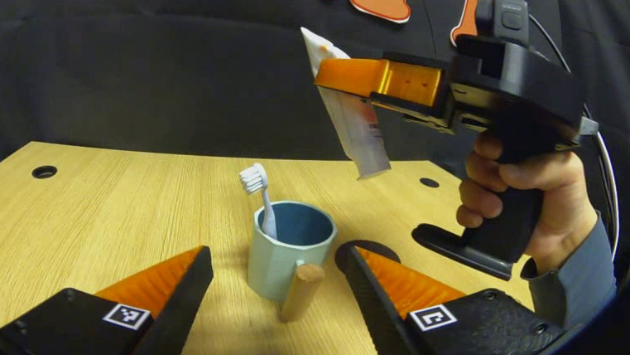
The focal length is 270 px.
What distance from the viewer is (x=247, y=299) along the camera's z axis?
260 mm

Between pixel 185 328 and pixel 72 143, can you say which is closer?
pixel 185 328

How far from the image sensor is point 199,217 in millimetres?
368

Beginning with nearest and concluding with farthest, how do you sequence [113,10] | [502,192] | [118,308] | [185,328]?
1. [118,308]
2. [185,328]
3. [502,192]
4. [113,10]

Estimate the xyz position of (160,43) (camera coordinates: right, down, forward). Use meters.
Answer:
(-0.282, -0.272, 0.366)

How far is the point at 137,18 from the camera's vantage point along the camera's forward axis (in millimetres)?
316

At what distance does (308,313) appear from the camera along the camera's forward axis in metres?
0.26

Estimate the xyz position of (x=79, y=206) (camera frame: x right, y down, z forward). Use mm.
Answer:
(-354, 70, 288)

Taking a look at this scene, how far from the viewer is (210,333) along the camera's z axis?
0.20 meters

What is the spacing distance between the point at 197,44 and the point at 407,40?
45.9 centimetres

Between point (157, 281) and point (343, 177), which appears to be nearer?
point (157, 281)

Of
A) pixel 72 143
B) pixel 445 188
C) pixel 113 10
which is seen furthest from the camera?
pixel 445 188

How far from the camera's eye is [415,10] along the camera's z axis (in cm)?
46.3

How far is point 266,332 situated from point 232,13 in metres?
0.55

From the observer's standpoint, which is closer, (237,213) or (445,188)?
(237,213)

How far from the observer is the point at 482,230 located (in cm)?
16.2

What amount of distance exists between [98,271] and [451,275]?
0.47m

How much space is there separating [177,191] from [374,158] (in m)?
0.34

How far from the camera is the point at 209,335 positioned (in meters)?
0.20

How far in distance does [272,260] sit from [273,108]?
0.40 metres

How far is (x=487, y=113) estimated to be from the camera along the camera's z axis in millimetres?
128

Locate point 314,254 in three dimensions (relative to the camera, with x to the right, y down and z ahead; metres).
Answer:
(0.001, 0.079, 0.233)

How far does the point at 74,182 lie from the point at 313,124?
51.9 cm
